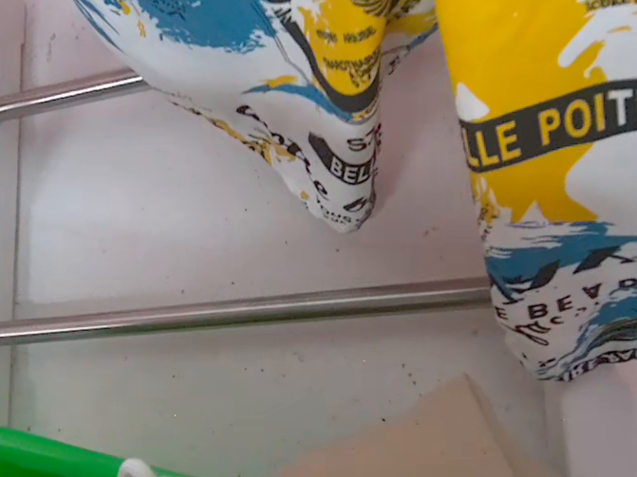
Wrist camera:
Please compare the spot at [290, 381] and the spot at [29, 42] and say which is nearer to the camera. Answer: the spot at [290, 381]
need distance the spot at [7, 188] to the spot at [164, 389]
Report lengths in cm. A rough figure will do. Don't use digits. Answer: twenty centimetres
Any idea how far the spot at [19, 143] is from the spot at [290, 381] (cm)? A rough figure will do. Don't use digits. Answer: twenty-nine centimetres
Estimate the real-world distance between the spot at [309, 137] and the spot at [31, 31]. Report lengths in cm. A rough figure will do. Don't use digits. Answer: thirty-two centimetres
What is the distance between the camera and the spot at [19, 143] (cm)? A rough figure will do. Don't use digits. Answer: forty-nine centimetres
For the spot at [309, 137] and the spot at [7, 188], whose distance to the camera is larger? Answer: the spot at [7, 188]
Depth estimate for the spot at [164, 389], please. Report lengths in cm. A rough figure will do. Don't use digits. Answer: forty-one centimetres
